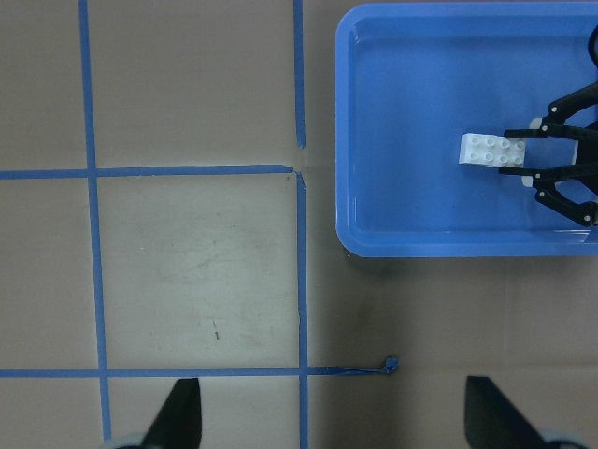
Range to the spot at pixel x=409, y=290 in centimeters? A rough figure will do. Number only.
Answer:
51
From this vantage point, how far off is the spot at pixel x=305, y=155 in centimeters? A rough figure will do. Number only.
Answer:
49
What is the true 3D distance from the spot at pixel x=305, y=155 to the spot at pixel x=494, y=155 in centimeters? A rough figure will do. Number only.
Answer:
21
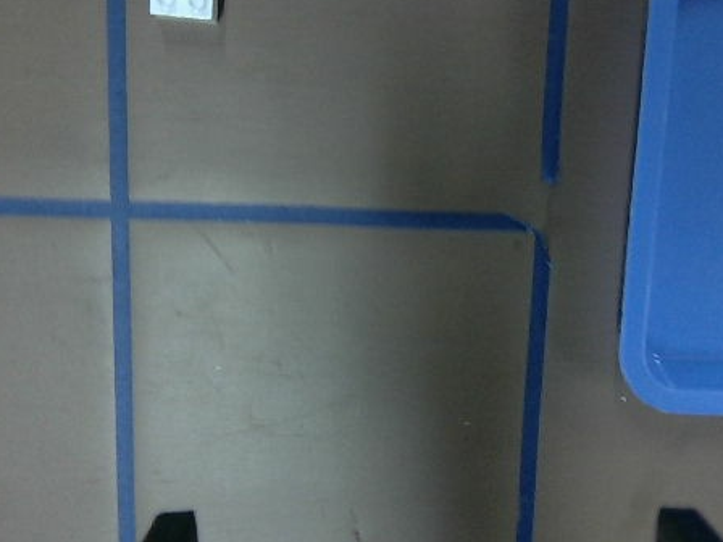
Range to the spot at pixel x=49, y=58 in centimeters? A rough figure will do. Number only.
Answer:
40
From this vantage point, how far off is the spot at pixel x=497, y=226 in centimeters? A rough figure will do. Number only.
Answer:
43
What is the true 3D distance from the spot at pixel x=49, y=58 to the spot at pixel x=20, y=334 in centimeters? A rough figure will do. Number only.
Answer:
16
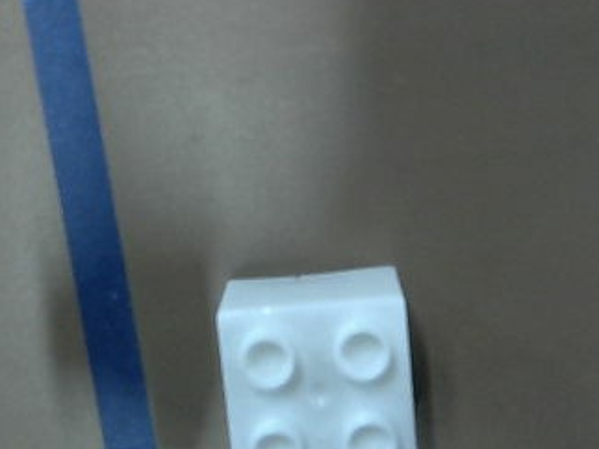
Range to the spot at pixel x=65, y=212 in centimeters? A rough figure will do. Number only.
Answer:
17
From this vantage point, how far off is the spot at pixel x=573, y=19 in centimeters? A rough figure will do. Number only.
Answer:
16
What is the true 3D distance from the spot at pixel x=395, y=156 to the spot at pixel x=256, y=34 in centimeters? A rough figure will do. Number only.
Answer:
4
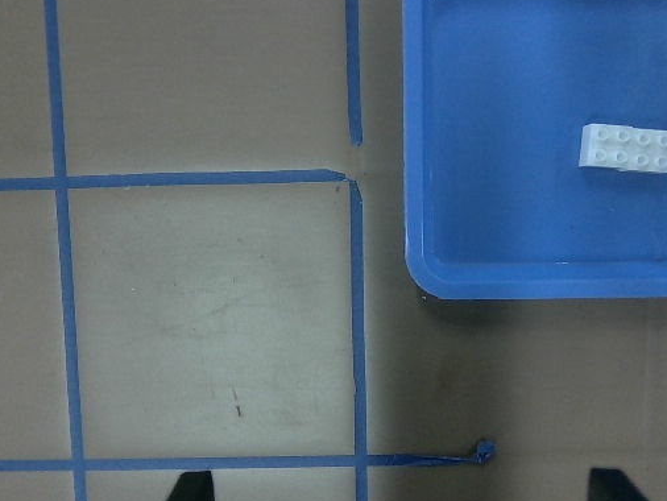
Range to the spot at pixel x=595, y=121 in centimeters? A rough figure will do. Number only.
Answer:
48
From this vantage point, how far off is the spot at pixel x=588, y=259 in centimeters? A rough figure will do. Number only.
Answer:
49
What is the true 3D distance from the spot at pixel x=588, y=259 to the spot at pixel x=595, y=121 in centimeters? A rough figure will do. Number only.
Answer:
11
